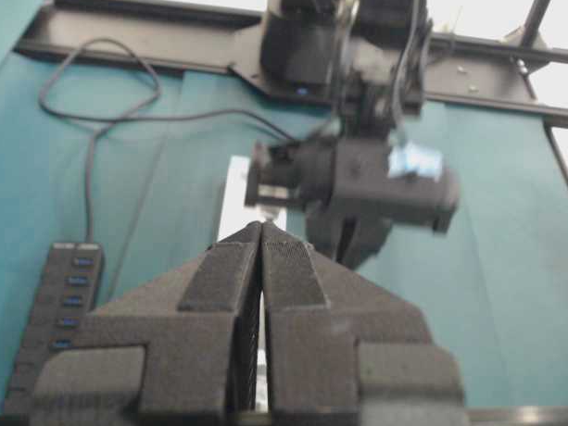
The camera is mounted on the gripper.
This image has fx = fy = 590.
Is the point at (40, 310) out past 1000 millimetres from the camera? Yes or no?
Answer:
no
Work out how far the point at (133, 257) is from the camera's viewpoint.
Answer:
Depth: 53.5 centimetres.
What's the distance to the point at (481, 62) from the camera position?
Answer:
Roughly 87.8 centimetres.
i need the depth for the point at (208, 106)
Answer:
Its depth is about 71.5 centimetres.
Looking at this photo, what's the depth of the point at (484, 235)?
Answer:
I'd say 60.5 centimetres.
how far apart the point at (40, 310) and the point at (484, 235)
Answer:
Roughly 42.5 centimetres in a straight line.
